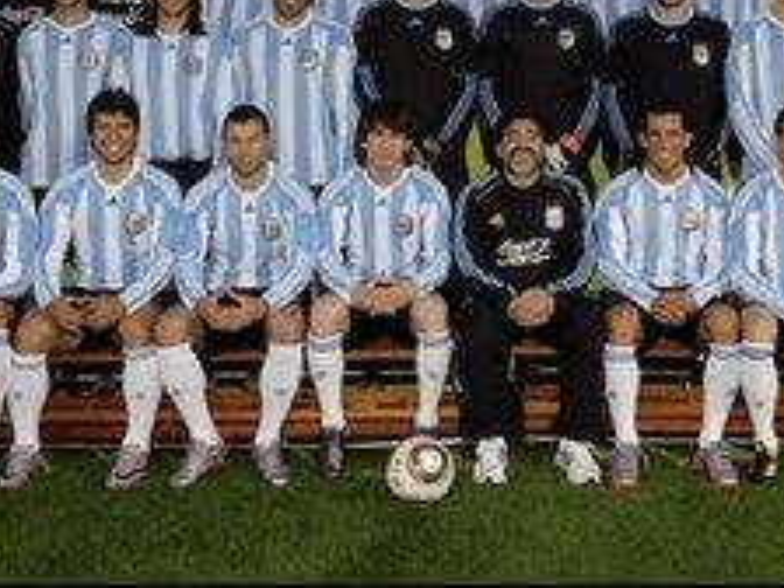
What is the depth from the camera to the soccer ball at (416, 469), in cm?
523.0
